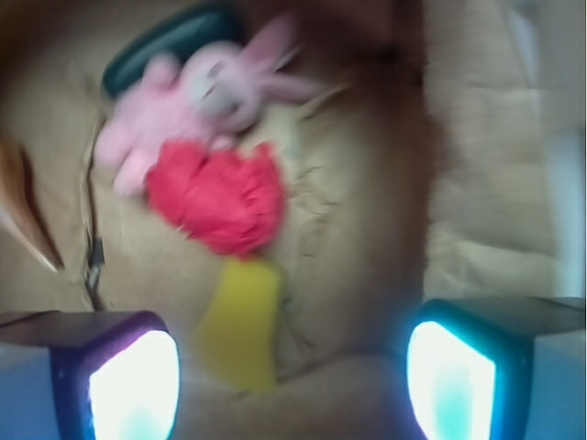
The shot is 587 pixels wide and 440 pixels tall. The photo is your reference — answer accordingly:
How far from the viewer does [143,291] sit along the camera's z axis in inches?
5.87

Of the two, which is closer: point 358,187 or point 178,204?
point 178,204

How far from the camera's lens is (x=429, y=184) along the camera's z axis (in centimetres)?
15.4

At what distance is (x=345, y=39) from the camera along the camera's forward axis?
0.475ft

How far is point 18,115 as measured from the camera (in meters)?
0.14

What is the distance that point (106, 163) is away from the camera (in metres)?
0.12

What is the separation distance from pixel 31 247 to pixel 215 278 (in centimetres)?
9.0

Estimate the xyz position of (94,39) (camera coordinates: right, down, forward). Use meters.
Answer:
(-0.092, -0.091, 0.140)

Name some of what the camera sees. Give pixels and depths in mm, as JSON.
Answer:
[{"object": "bunny", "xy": [182, 104], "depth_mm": 120}, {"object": "sponge", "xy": [242, 327], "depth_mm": 128}]

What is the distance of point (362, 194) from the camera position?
15.4cm

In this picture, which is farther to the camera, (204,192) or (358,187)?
(358,187)

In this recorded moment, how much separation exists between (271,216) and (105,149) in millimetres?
76

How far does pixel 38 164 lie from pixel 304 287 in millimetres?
147

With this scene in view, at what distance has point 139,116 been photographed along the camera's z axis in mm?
120

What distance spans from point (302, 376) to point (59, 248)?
13.9 cm

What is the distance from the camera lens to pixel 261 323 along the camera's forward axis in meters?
0.13

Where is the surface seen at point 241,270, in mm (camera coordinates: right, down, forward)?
(-16, 20, 127)
